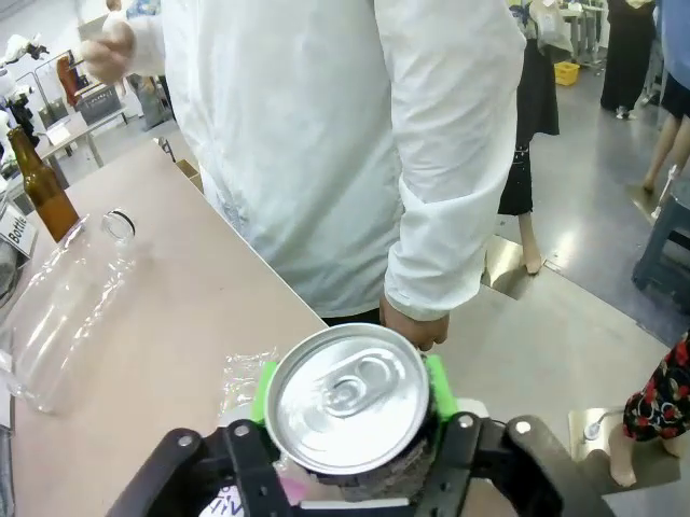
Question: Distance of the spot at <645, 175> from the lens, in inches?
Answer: 71 inches

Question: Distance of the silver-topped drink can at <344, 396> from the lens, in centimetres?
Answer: 11 centimetres

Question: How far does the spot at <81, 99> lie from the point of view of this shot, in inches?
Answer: 62 inches

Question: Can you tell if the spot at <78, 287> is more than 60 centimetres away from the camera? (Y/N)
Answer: N

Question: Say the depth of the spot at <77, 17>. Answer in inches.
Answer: 112 inches

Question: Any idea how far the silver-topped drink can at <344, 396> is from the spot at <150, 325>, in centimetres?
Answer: 27 centimetres

